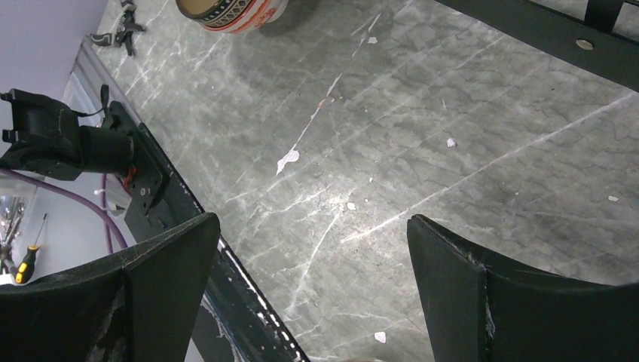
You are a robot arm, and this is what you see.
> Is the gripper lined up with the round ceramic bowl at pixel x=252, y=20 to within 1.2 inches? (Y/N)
N.
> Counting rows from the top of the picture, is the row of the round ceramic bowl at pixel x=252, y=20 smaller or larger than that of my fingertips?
Smaller.
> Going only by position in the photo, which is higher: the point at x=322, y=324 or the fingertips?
The fingertips.
